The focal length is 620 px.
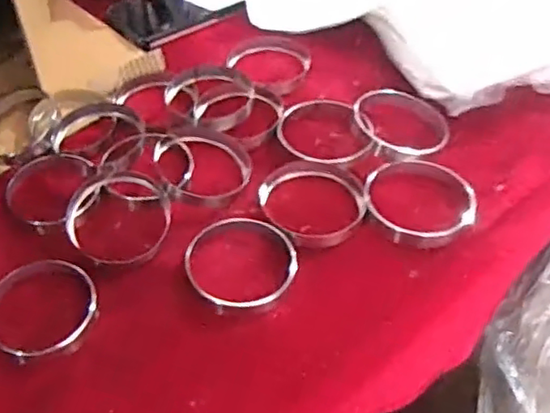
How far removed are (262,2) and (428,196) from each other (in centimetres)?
25.9

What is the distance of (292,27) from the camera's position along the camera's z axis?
59.8 centimetres

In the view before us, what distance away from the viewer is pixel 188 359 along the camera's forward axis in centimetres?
39.7

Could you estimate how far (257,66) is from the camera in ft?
1.806

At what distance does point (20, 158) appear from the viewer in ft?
1.498

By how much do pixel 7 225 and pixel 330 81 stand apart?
29.4 cm

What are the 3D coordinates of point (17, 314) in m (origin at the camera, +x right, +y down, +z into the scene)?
(-0.165, 0.069, 0.372)

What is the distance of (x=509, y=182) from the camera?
1.521 ft

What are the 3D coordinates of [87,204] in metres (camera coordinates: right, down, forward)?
(-0.137, -0.001, 0.432)

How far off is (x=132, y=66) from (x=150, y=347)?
0.262m

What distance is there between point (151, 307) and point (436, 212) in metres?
0.205

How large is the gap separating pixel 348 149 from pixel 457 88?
0.094 meters

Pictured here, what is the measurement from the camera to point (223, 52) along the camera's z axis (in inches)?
22.55

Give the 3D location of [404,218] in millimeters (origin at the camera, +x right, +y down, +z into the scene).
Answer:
(85, 9, 445)

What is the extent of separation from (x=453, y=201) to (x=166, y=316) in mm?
211

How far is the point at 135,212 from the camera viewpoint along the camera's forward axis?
0.448 m

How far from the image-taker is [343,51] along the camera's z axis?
57.3 cm

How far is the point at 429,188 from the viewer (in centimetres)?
45.5
